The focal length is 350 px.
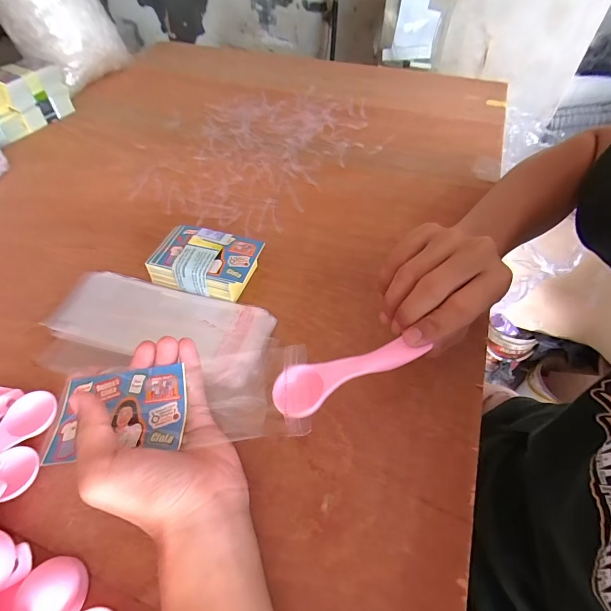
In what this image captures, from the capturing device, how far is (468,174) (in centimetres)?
49.9

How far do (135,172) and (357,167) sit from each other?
1.053ft

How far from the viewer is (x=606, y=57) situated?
2.899 ft

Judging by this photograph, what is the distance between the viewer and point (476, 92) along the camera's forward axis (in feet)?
2.202

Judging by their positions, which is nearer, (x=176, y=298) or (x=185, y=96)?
(x=176, y=298)

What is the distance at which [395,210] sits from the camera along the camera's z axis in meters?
0.441

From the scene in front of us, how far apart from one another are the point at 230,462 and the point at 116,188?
0.432 meters

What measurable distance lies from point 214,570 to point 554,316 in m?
1.185

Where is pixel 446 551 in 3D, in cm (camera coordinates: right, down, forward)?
(9.0, 15.7, 22.7)

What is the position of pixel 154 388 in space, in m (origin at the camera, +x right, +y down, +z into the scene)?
(-0.106, 0.058, 0.249)

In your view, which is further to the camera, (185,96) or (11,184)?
(185,96)

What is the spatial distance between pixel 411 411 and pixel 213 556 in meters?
0.172

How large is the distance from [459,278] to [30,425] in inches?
12.91

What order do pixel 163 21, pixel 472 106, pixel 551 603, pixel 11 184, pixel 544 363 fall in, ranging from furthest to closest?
1. pixel 163 21
2. pixel 544 363
3. pixel 472 106
4. pixel 11 184
5. pixel 551 603

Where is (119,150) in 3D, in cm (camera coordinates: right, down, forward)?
(-28.8, -24.0, 55.0)

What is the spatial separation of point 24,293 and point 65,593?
0.279m

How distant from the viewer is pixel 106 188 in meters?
0.492

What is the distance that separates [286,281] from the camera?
0.370 meters

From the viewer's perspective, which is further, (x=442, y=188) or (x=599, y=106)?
(x=599, y=106)

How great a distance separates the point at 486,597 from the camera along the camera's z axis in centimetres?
36.4

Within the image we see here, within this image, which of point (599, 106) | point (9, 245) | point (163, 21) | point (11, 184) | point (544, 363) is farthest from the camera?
point (163, 21)

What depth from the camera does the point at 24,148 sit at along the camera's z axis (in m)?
0.563

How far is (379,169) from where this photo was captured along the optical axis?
0.506m
